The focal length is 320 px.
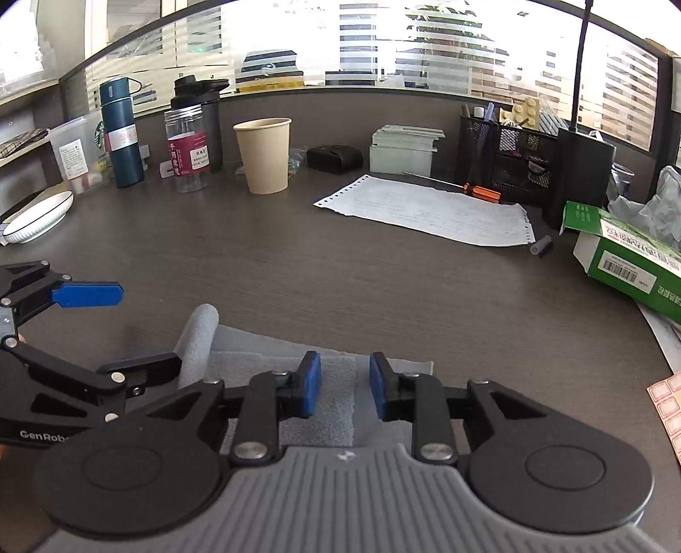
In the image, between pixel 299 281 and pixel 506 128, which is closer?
pixel 299 281

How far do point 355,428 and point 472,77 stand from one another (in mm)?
505

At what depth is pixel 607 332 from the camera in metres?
0.181

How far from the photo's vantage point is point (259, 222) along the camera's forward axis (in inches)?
12.97

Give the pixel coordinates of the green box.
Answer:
(630,264)

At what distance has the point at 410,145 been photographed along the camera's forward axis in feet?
1.410

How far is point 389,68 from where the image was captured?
1.372 feet

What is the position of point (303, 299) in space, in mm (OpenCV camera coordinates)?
(-28, 12, 224)

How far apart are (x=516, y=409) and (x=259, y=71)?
604 mm

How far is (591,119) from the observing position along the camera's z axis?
1.160 ft

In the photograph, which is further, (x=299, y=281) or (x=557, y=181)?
(x=557, y=181)

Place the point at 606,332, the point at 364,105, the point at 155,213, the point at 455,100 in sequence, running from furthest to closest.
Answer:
the point at 364,105 → the point at 455,100 → the point at 155,213 → the point at 606,332

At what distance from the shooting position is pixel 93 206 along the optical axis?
0.441 metres

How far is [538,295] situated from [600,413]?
0.371ft

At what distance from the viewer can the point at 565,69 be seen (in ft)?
1.075

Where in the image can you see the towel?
(327,380)

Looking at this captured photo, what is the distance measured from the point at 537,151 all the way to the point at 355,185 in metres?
0.262

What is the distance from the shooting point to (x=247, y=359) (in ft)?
0.577

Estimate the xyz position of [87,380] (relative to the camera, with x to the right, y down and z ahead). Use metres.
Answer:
(-0.114, 0.043, 0.101)
